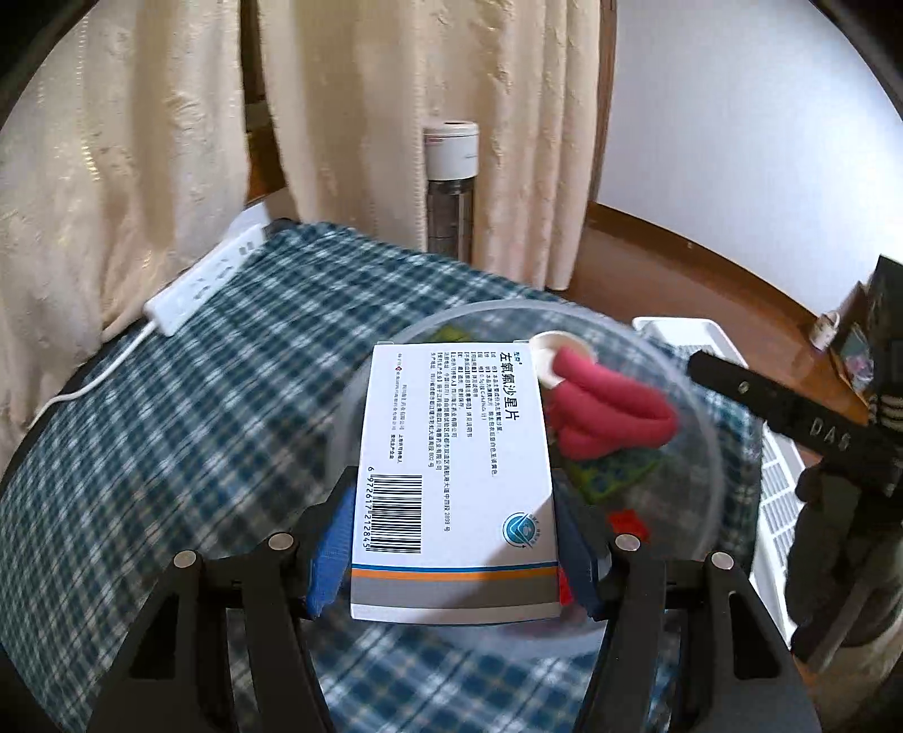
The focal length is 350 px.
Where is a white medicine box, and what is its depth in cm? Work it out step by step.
Position in the image: (451, 463)
Opposite edges: (356, 484), (551, 482)
Span in the image = √((551 - 356)² + (484 - 482)²) = 195 px
Physical span ≈ 6.1 cm
Distance from the camera = focal length × physical span / span in the image = 350 × 6.1 / 195 = 10.9 cm
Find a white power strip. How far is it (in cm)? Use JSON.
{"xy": [204, 281], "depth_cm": 31.7}
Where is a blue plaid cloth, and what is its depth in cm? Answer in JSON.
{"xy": [226, 394], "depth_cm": 23.5}
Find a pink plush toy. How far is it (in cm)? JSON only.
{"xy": [609, 423], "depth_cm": 16.0}
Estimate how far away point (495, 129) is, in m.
0.63
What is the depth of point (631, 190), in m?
1.92
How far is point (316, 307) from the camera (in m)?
0.31
